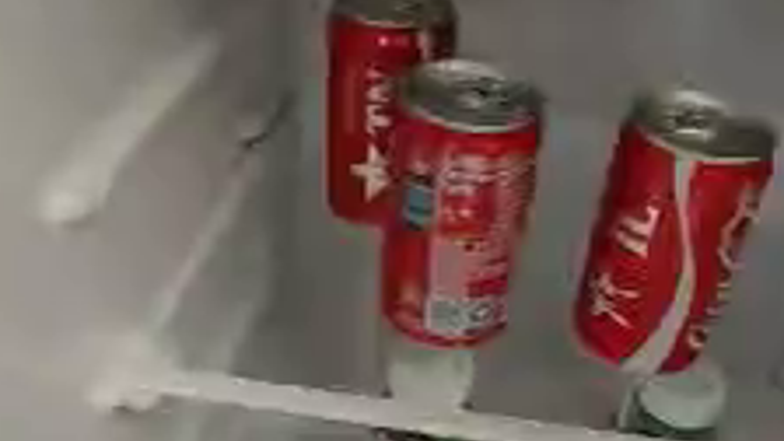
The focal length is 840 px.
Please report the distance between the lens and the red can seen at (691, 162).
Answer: The camera is 291 millimetres from the red can seen at (691, 162).
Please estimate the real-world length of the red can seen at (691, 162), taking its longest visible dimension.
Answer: 108 millimetres.
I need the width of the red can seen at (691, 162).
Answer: 55 millimetres wide.
